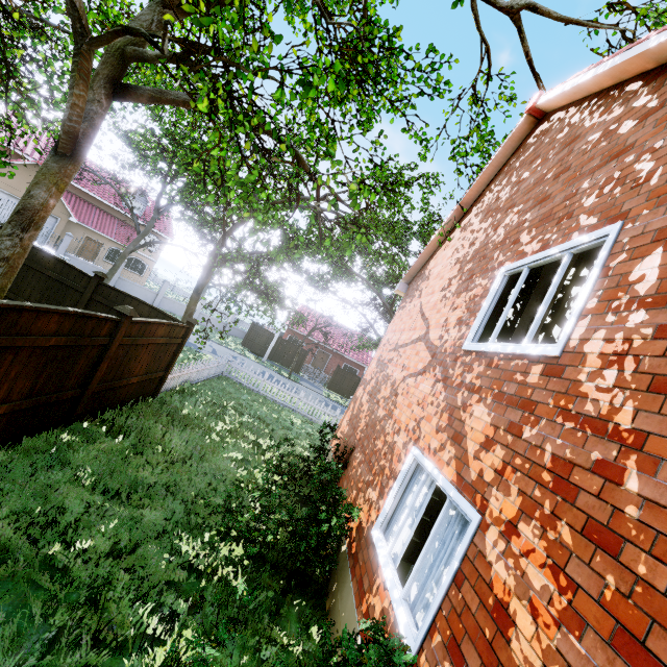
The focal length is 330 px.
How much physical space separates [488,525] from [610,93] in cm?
578

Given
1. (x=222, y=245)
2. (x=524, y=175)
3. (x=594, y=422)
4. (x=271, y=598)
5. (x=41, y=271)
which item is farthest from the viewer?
(x=222, y=245)

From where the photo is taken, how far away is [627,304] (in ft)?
8.56

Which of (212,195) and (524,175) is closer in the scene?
(212,195)

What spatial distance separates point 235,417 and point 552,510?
9916mm

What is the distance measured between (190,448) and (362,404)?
4.56 meters

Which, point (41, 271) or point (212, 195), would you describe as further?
point (41, 271)

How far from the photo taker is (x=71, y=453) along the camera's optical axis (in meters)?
5.34

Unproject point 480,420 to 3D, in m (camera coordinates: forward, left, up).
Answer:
(3.71, -1.64, -0.97)

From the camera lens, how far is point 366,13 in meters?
8.17

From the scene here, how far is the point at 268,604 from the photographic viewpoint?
4.61 m

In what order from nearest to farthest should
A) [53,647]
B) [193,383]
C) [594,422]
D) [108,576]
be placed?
[594,422] < [53,647] < [108,576] < [193,383]

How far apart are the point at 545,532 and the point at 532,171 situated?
5.91m

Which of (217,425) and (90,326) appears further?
(217,425)

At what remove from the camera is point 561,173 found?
15.7 feet

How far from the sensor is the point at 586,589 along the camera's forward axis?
1925 mm

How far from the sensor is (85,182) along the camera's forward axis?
104 ft

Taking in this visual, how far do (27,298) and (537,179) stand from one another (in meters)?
12.5

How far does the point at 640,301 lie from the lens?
99.0 inches

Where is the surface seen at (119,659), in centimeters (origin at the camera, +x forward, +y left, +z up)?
(321, 206, -313)

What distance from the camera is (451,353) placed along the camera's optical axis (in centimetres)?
534

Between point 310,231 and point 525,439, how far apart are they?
402cm

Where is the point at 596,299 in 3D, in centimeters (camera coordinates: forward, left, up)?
(295, -233, 30)
